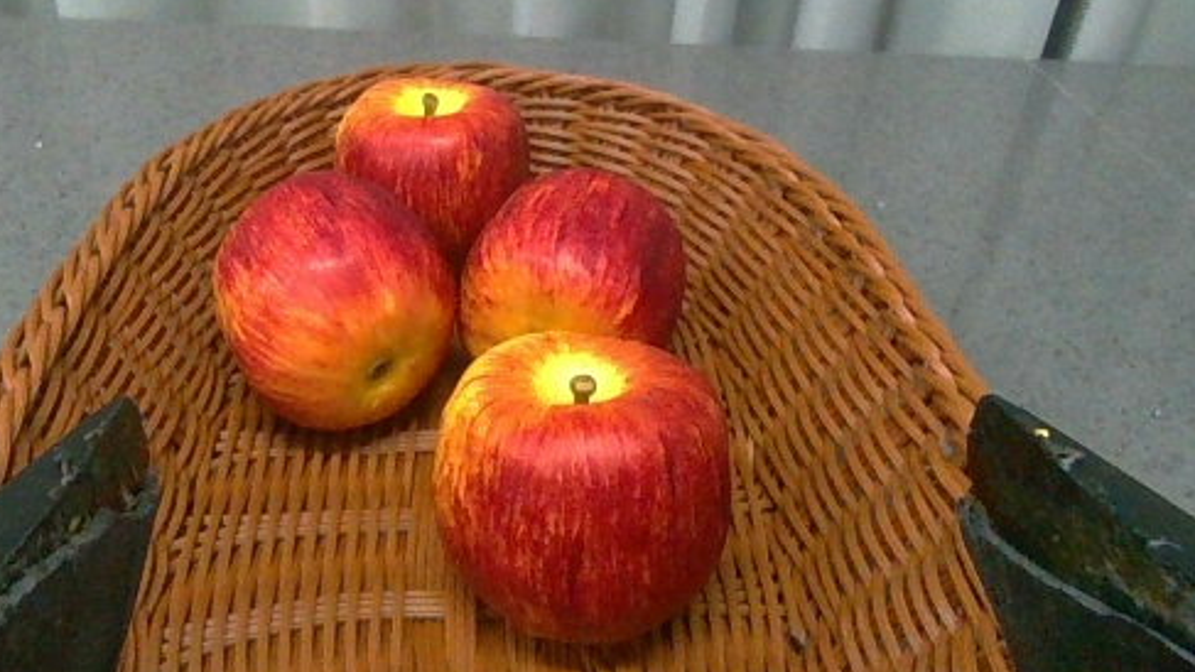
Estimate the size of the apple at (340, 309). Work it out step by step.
True size ≈ 7.4 cm
Opposite edges: (268, 189), (399, 408)
Size in the image = sqrt((399 - 268)^2 + (408 - 189)^2) = 255 px
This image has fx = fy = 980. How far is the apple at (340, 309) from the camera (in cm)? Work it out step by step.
Depth = focal length * true size / size in the image = 980 * 7.4 / 255 = 28.4 cm
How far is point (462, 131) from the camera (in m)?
0.324
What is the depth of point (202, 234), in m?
0.325
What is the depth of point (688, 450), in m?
0.206
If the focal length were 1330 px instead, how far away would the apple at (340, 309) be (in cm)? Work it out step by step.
Depth = focal length * true size / size in the image = 1330 * 7.4 / 255 = 38.6 cm
